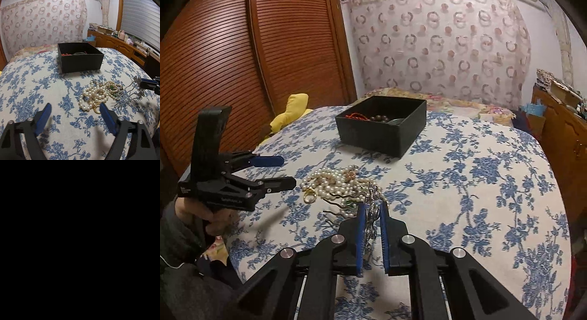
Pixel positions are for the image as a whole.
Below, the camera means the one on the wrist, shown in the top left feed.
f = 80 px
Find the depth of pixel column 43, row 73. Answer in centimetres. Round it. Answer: Approximately 21 centimetres
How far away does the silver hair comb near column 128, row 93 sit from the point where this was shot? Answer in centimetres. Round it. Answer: Approximately 18 centimetres
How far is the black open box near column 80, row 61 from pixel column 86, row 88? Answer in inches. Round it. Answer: Approximately 3 inches
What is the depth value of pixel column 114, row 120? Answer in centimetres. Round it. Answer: Approximately 7 centimetres
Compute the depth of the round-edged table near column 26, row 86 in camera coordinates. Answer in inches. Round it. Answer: Approximately 7 inches
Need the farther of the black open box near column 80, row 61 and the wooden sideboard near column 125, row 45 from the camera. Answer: The wooden sideboard
